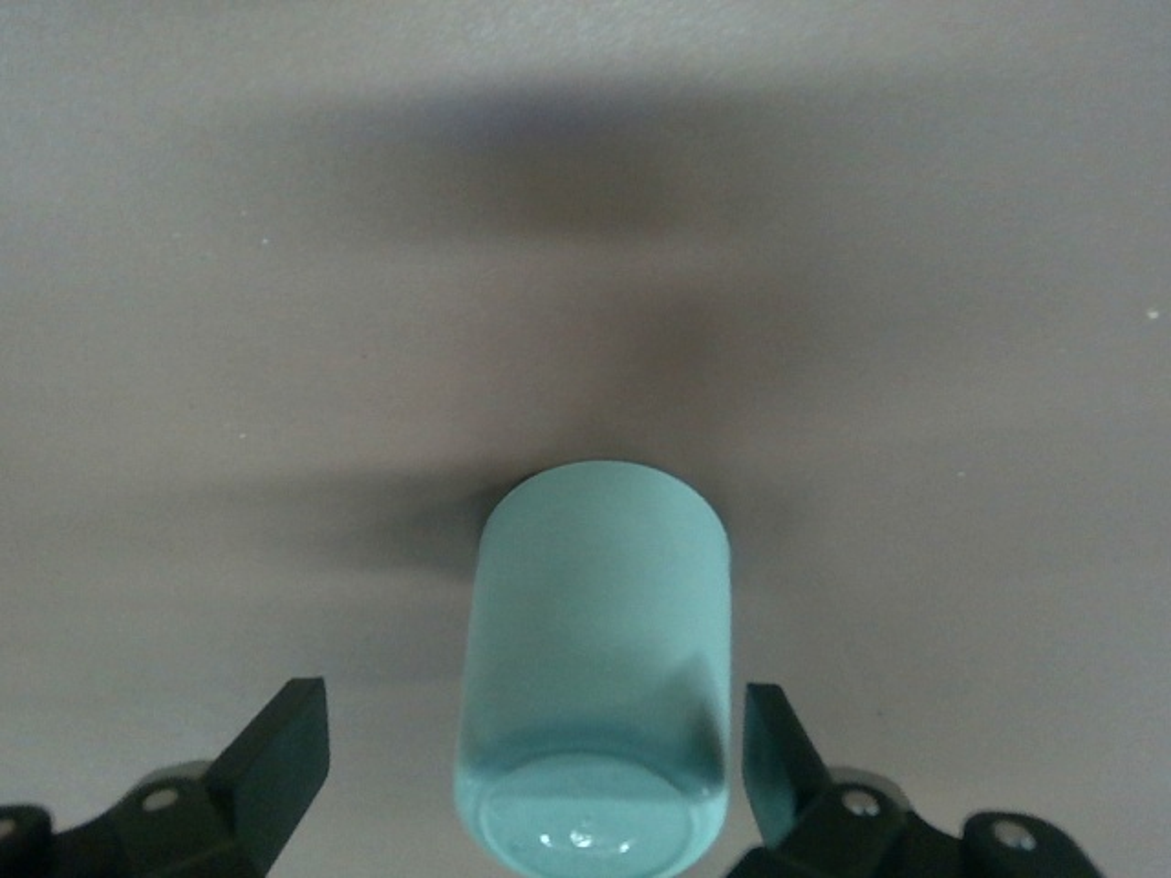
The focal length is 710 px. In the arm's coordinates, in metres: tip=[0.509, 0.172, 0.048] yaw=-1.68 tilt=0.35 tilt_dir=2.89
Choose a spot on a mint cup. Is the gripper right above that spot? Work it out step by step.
Mint cup: at (593, 668)
Spot straight below the gripper: (543, 699)
Error right in the picture ≈ 0.013 m
Error up in the picture ≈ 0.023 m
Picture right, in the arm's axes = (cos(yaw), sin(yaw)) = (cos(-1.68), sin(-1.68)) = (-0.109, -0.994)
Picture up, in the arm's axes = (-sin(yaw), cos(yaw)) = (0.994, -0.109)
Move = error right × picture right + error up × picture up = 0.013 × (-0.109, -0.994) + 0.023 × (0.994, -0.109) = (0.021, -0.015) m
Target = tip + move = (0.509, 0.172) + (0.021, -0.015) = (0.530, 0.157) m
Length of the move = √(0.021² + (-0.015)²) = 0.026 m
Lined up (within 0.02 m)? 0.026 ≥ 0.02, so no
